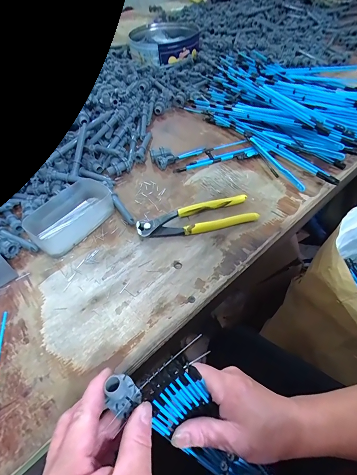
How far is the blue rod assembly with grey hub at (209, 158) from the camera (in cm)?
48.2
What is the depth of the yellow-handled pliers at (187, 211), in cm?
39.6
